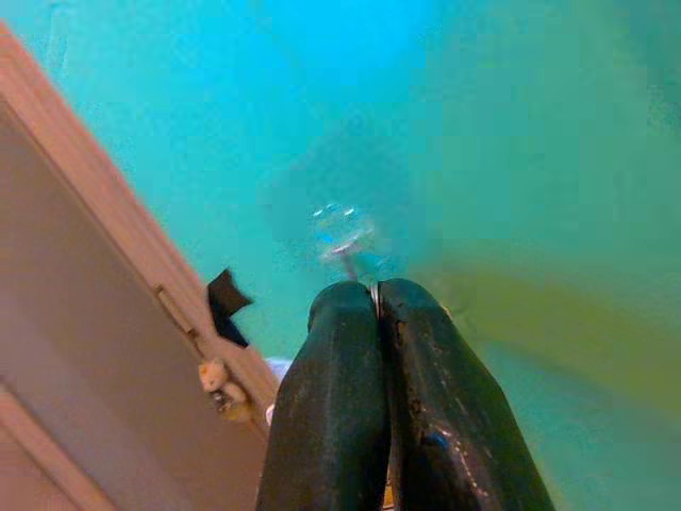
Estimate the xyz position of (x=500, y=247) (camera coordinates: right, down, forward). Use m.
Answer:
(0.039, -0.001, 0.105)

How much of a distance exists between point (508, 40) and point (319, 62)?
0.043 m

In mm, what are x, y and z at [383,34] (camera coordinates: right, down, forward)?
(10, -49, 97)

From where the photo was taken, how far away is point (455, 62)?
94 mm

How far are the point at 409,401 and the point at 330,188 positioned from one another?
69 mm

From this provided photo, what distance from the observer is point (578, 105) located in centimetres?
8.9

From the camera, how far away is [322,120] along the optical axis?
11.0cm

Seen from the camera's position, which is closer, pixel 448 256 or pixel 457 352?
pixel 457 352

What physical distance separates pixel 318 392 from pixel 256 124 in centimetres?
8.3

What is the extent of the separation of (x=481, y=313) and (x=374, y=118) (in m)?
0.058

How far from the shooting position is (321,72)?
0.346 feet

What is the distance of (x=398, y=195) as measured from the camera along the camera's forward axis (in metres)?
0.110

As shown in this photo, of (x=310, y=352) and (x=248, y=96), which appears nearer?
(x=310, y=352)

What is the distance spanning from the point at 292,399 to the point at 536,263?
71 millimetres

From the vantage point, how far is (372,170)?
4.35 inches

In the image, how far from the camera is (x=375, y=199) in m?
0.114

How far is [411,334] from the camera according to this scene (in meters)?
0.070

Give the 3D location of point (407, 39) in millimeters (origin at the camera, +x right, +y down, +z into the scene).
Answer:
(15, -47, 96)

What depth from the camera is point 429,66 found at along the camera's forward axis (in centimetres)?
9.6
